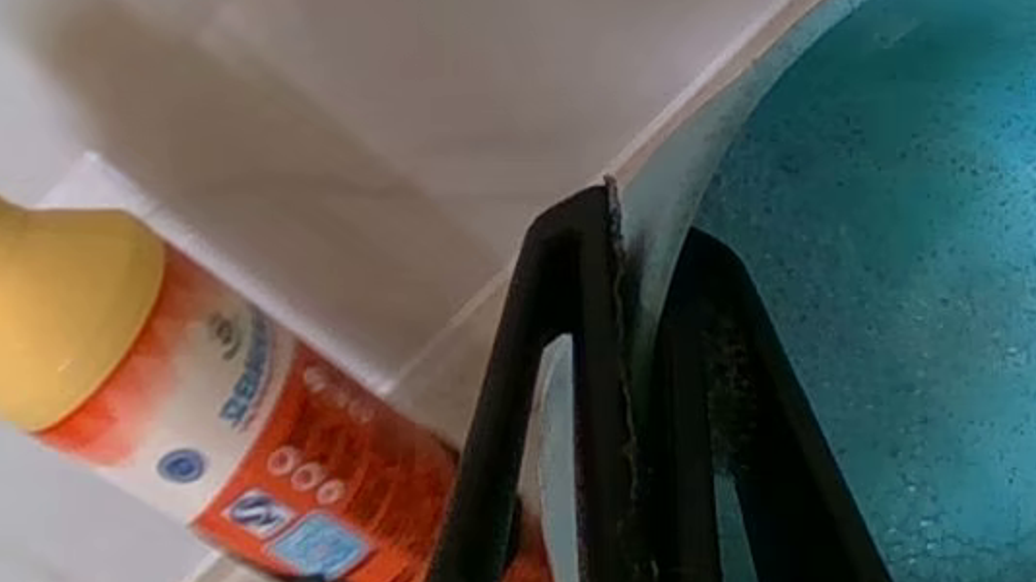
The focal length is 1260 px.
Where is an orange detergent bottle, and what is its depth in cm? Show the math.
Location: (117, 352)
Endpoints: (105, 473), (220, 282)
Size in pixels = sqrt((220 - 105)^2 + (473 - 282)^2) = 223 px
True size: about 5.5 cm
Depth = focal length * true size / size in pixels = 1260 * 5.5 / 223 = 31.1 cm
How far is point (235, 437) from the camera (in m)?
0.316
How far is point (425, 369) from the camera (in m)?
0.471
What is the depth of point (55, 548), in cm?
47.9
